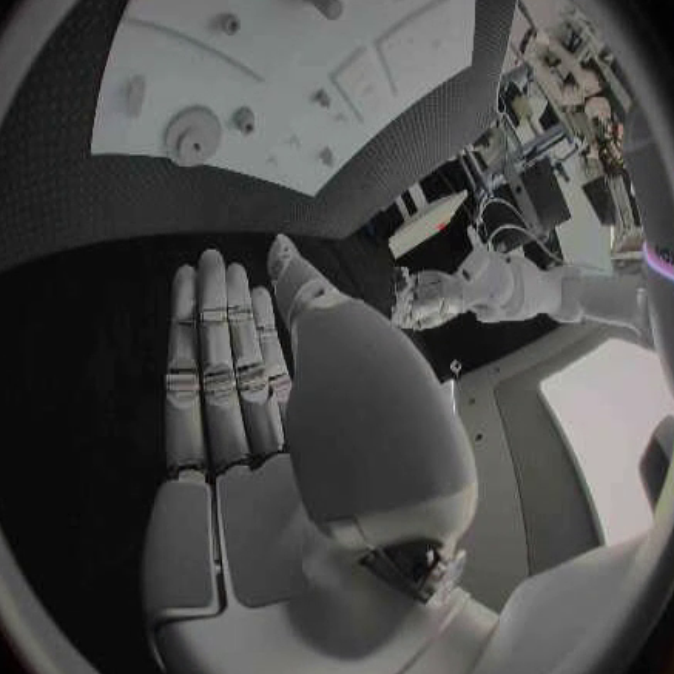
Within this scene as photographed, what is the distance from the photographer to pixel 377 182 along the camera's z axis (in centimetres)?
51.3

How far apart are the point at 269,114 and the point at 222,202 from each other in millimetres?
141

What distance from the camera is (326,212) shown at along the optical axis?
52.2cm

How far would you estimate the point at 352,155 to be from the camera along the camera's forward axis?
1.121 feet

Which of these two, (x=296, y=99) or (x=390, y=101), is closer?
(x=296, y=99)

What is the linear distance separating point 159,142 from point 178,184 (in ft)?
0.214

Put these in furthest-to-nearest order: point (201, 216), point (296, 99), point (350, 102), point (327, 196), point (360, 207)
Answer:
point (360, 207), point (327, 196), point (201, 216), point (350, 102), point (296, 99)

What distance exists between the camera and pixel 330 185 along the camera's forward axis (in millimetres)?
416

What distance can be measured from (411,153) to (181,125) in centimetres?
50.9

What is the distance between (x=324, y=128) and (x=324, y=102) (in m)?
0.064

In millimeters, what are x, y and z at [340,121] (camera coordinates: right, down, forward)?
(10, -258, 246)

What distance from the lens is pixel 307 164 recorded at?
1.002ft

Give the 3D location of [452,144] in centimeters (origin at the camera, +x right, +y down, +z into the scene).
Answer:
(35.5, -45.3, 46.5)

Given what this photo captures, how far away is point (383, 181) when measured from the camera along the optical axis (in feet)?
1.702

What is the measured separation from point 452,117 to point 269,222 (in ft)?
1.576

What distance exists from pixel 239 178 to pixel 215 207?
0.192 ft

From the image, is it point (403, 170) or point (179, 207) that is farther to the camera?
point (403, 170)

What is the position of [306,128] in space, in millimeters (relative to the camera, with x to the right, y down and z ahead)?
(-39, -233, 231)

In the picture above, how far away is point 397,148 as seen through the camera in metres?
0.392

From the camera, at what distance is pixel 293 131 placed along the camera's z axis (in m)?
0.225

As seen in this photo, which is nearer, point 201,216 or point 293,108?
point 293,108

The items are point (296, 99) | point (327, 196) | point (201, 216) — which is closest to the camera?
point (296, 99)

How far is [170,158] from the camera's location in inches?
5.75
